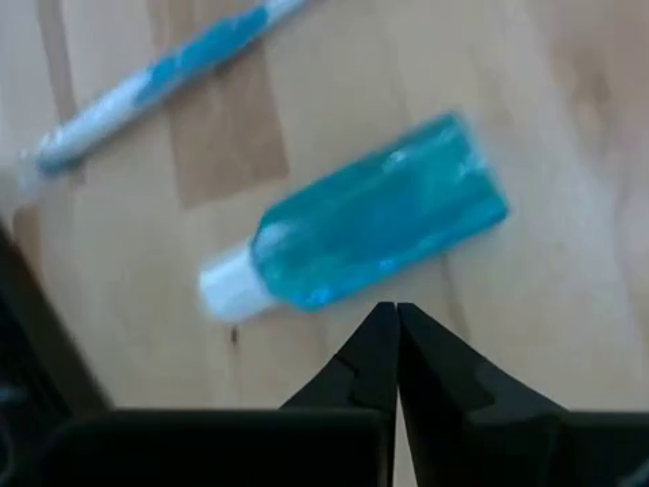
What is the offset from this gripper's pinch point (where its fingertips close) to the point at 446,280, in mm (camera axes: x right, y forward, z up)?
(19, 22, 8)

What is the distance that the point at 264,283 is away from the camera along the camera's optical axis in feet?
0.425

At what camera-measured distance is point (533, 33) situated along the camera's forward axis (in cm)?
12.6

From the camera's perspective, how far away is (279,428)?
0.114 feet

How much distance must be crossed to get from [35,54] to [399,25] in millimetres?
169

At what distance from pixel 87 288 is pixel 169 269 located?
0.135ft

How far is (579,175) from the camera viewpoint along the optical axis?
0.118 meters

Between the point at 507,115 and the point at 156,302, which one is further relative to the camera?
the point at 156,302

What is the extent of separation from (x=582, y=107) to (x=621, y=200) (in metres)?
0.029

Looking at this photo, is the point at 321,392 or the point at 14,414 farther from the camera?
the point at 14,414

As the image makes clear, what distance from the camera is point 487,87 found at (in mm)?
130

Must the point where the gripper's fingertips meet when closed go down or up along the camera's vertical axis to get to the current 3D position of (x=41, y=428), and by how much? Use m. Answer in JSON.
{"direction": "down", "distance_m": 0.045}

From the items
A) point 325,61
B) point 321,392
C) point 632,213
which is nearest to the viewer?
point 321,392

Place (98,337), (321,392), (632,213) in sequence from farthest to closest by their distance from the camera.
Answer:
(98,337)
(632,213)
(321,392)

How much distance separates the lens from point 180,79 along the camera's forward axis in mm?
167

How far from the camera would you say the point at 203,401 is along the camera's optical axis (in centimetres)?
15.8

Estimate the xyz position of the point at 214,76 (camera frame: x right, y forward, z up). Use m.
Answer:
(-0.041, 0.169, 0.063)

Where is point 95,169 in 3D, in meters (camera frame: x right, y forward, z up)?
(-0.094, 0.187, 0.030)

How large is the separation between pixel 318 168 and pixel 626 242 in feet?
0.310

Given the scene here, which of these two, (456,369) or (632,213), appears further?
(632,213)

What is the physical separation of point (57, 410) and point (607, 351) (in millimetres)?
179

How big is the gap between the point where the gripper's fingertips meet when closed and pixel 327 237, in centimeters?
3.1

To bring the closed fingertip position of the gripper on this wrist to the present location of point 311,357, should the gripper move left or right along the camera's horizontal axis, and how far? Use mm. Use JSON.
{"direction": "left", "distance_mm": 22}

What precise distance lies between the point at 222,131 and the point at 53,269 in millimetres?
96

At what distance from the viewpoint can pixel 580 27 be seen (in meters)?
0.121

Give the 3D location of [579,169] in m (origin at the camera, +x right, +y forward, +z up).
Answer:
(0.072, 0.118, 0.021)

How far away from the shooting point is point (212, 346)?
15.8 cm
